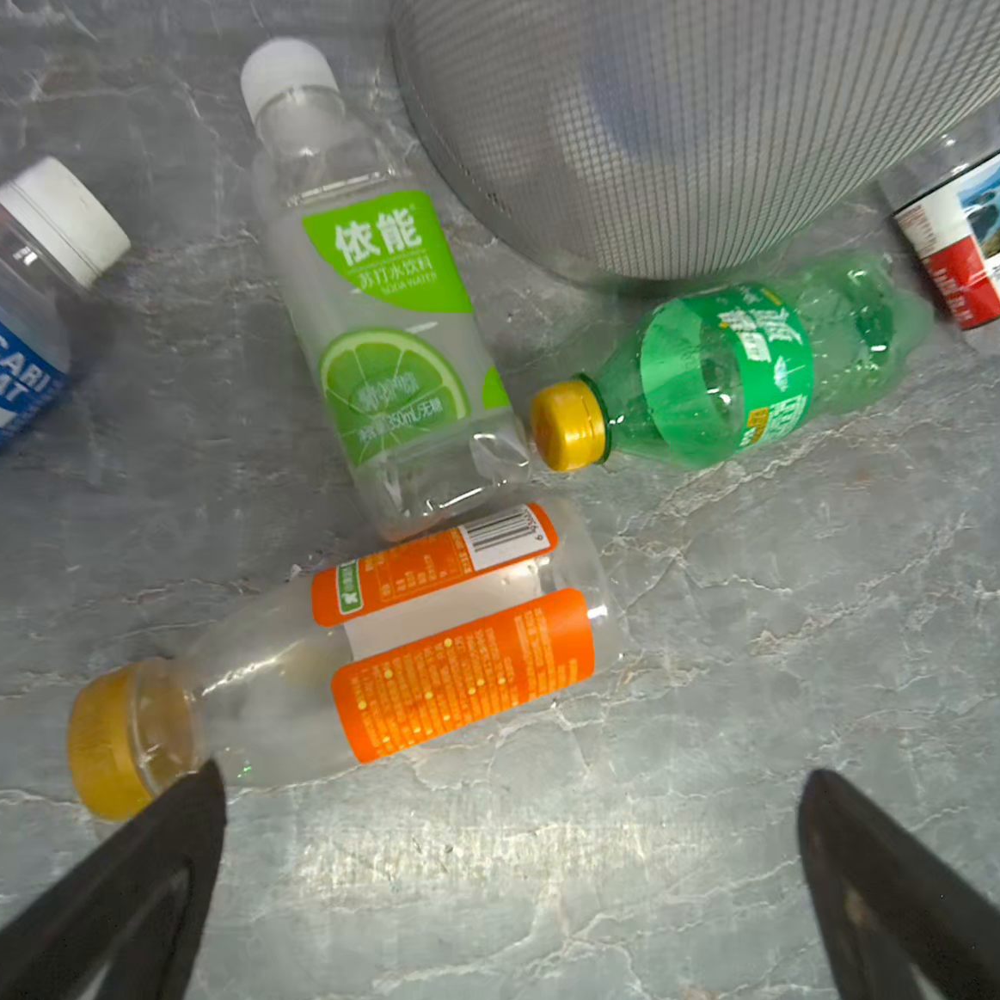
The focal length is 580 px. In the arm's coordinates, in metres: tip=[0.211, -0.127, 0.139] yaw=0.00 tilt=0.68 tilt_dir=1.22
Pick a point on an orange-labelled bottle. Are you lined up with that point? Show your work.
Orange-labelled bottle: pixel (373, 652)
Spot straight below the gripper: (424, 714)
Error right in the picture ≈ -0.014 m
Error up in the picture ≈ 0.016 m
Picture right, in the arm's axes = (cos(yaw), sin(yaw)) = (cos(0.00), sin(0.00)) = (1.000, 0.000)
Picture up, in the arm's axes = (-sin(yaw), cos(yaw)) = (0.000, 1.000)
Move = error right × picture right + error up × picture up = -0.014 × (1.000, 0.000) + 0.016 × (0.000, 1.000) = (-0.014, 0.016) m
Target = tip + move = (0.211, -0.127) + (-0.014, 0.016) = (0.197, -0.111) m
Length of the move = √((-0.014)² + 0.016²) = 0.021 m
Lined up (within 0.02 m)? 0.021 ≥ 0.02, so no
